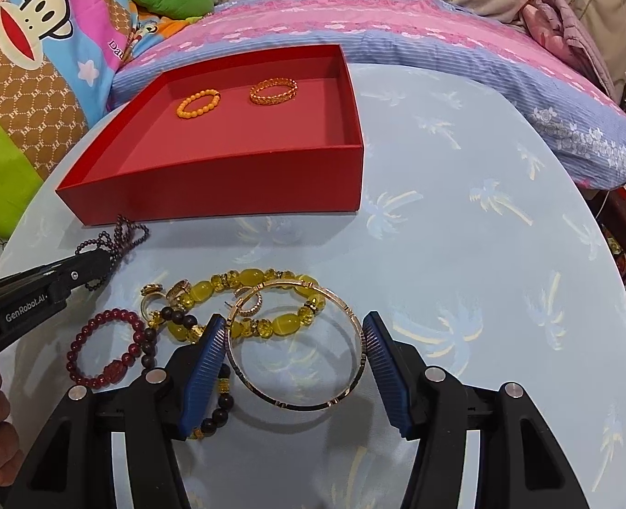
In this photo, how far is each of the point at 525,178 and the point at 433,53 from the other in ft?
0.929

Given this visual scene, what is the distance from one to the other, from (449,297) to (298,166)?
0.109m

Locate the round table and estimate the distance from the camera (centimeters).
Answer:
[478, 262], 15.3 centimeters

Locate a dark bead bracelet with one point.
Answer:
(177, 319)

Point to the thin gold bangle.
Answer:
(294, 345)

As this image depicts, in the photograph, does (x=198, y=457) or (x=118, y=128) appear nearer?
(x=198, y=457)

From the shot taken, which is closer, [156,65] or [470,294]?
[470,294]

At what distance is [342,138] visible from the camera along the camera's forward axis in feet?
0.739

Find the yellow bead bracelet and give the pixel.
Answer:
[247,303]

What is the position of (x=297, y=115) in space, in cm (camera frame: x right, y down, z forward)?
(-1.4, -13.6, 25.6)

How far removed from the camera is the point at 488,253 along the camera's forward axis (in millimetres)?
156

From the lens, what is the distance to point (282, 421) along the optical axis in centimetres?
11.6

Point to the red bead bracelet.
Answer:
[108,346]

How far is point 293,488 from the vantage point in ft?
0.318

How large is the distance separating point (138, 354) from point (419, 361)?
0.476 feet

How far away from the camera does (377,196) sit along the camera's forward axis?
188mm

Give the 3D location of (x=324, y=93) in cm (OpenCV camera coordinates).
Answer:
(1.5, -18.0, 28.2)

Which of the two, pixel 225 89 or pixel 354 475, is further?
pixel 225 89

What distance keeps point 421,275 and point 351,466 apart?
10.6cm

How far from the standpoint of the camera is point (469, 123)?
0.777 feet

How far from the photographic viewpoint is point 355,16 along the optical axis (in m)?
0.453

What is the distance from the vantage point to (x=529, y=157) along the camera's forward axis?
0.207m
